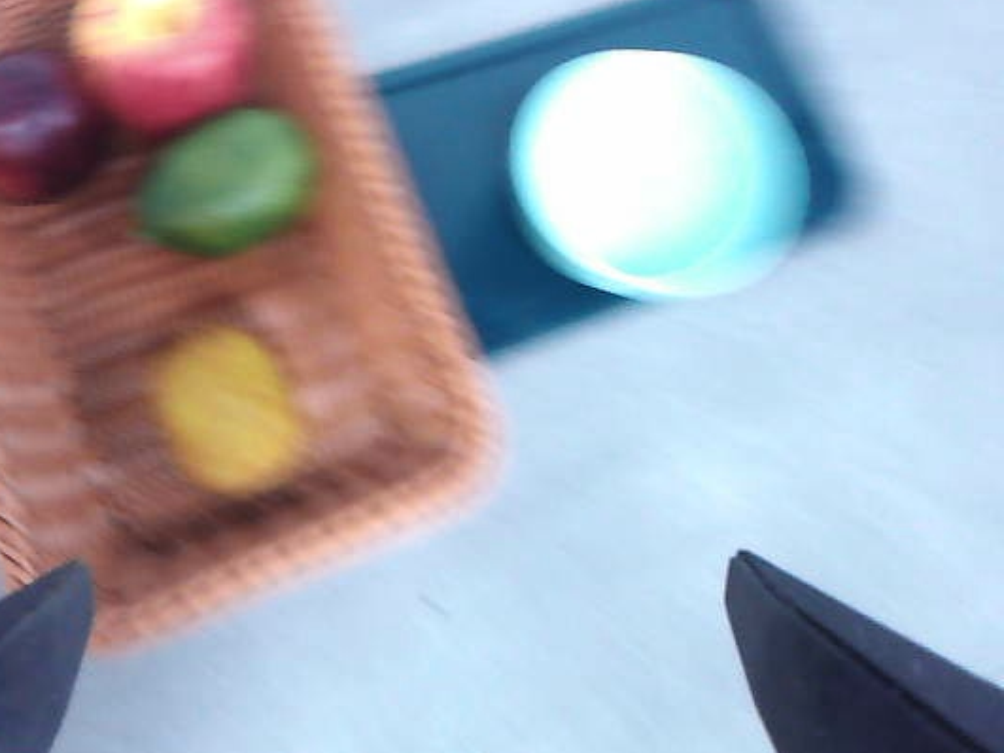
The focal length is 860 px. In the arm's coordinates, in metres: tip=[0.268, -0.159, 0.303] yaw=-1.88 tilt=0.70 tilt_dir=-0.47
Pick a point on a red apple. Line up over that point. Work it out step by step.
Red apple: pixel (165, 38)
Going straight down, the gripper lands at: (337, 641)
Error right in the picture ≈ -0.081 m
Error up in the picture ≈ 0.236 m
Picture right, in the arm's axes = (cos(yaw), sin(yaw)) = (cos(-1.88), sin(-1.88)) = (-0.304, -0.953)
Picture up, in the arm's axes = (-sin(yaw), cos(yaw)) = (0.953, -0.304)
Move = error right × picture right + error up × picture up = -0.081 × (-0.304, -0.953) + 0.236 × (0.953, -0.304) = (0.250, 0.005) m
Goal = tip + move = (0.268, -0.159) + (0.250, 0.005) = (0.518, -0.154) m
Distance to move = √(0.250² + 0.005²) = 0.250 m
Lined up before the move (within 0.02 m)? 0.250 ≥ 0.02, so no
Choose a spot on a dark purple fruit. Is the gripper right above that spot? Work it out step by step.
Dark purple fruit: pixel (27, 125)
Going straight down, the gripper lands at: (337, 641)
Error right in the picture ≈ -0.135 m
Error up in the picture ≈ 0.202 m
Picture right, in the arm's axes = (cos(yaw), sin(yaw)) = (cos(-1.88), sin(-1.88)) = (-0.304, -0.953)
Picture up, in the arm's axes = (-sin(yaw), cos(yaw)) = (0.953, -0.304)
Move = error right × picture right + error up × picture up = -0.135 × (-0.304, -0.953) + 0.202 × (0.953, -0.304) = (0.234, 0.067) m
Goal = tip + move = (0.268, -0.159) + (0.234, 0.067) = (0.502, -0.092) m
Distance to move = √(0.234² + 0.067²) = 0.243 m
Lined up (within 0.02 m)? 0.243 ≥ 0.02, so no
